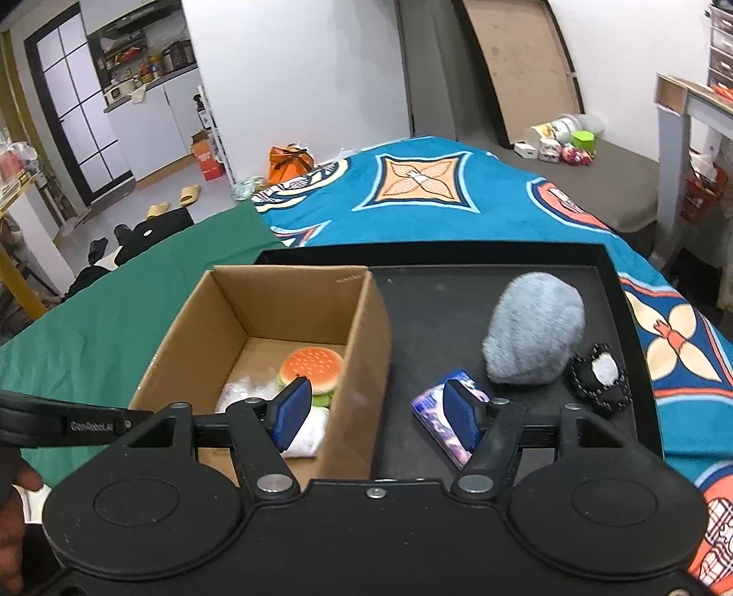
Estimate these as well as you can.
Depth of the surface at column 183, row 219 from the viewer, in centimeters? It's 106.5cm away.
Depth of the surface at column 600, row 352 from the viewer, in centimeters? It's 24.7cm away.
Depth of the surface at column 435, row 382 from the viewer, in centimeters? It's 27.4cm away.
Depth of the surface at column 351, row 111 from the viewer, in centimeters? It's 137.5cm away.
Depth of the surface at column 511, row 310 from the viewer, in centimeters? It's 23.9cm away.
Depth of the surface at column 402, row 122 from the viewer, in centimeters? It's 152.2cm away.
